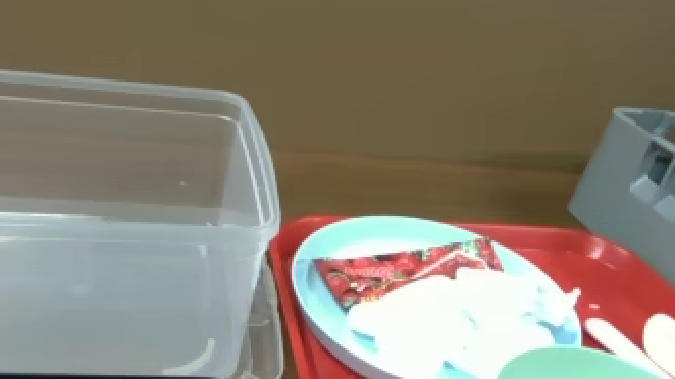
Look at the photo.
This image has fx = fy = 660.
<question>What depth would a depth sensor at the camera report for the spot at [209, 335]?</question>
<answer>Estimated at 32.9 centimetres.</answer>
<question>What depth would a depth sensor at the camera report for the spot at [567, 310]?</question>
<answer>Estimated at 43.3 centimetres.</answer>
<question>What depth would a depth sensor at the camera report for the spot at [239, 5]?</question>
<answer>Estimated at 56.1 centimetres.</answer>
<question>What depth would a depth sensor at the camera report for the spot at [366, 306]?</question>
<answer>Estimated at 40.9 centimetres.</answer>
